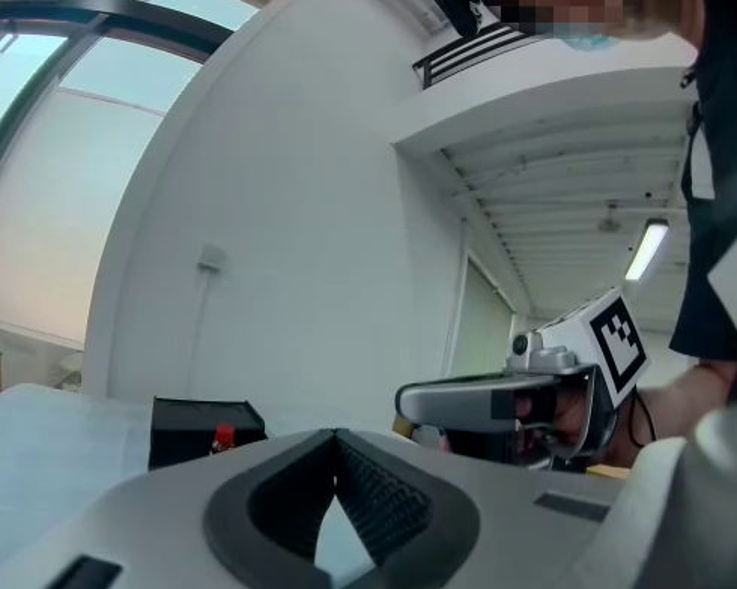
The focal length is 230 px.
<question>Tell me if the surface at (x=406, y=356) is farther away than the surface at (x=325, y=157). Answer yes or no.</question>
<answer>Yes</answer>
<question>Camera-to-surface at (x=239, y=144) range?</question>
<answer>78 cm</answer>
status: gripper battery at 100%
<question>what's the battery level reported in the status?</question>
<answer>100%</answer>
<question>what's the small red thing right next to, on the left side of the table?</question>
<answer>a black box</answer>
<question>Give me the depth of the red cap at (x=223, y=436).</question>
<answer>30 cm</answer>
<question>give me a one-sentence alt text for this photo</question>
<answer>a wide-angle view from a gripper in a bright white room, with a person holding another gripper device on the right.</answer>
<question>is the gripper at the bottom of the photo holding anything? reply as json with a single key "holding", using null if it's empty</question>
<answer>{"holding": null}</answer>
<question>I'd like to know how much farther the surface at (x=477, y=187) is than the surface at (x=334, y=376) from where the camera is.</question>
<answer>107 cm</answer>
